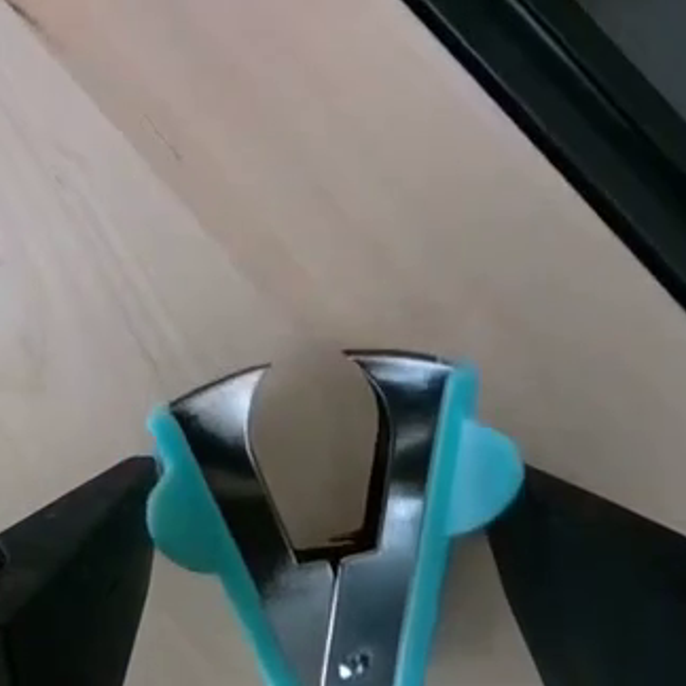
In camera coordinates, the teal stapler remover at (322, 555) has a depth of 10.1 cm.
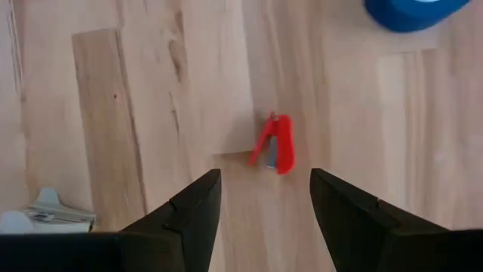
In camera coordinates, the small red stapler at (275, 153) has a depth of 16.7 cm.
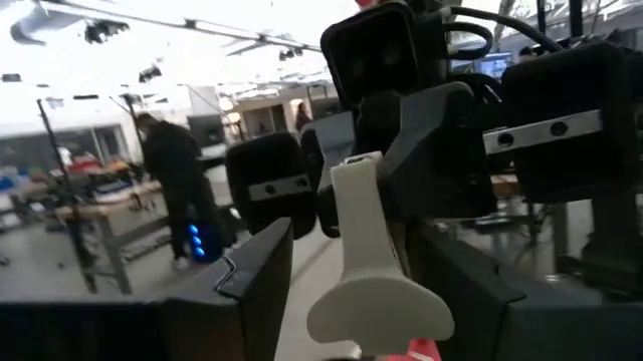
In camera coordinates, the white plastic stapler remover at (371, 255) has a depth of 8.4 cm.
